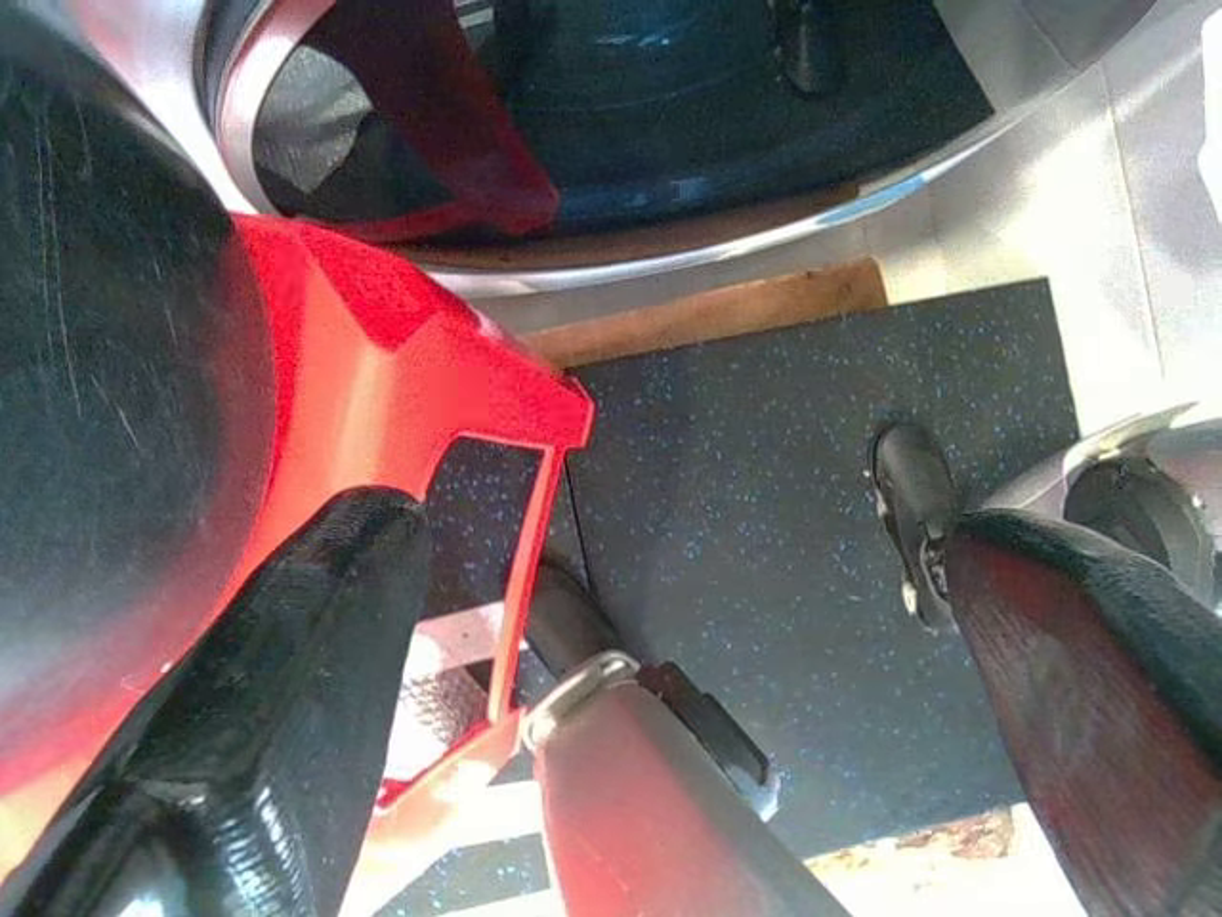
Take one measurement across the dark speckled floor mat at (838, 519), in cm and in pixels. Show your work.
Actual size ≈ 47.1 cm
Edges: (801, 327), (899, 831)
Apparent size = sqrt((899 - 801)^2 + (831 - 327)^2) = 513 px
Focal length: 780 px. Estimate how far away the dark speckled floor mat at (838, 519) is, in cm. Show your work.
Depth = focal length * actual size / apparent size = 780 * 47.1 / 513 = 71.6 cm
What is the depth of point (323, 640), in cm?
6.7
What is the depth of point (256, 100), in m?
0.29
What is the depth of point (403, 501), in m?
0.09
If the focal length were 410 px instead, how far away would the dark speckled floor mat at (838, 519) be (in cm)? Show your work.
Depth = focal length * actual size / apparent size = 410 * 47.1 / 513 = 37.6 cm
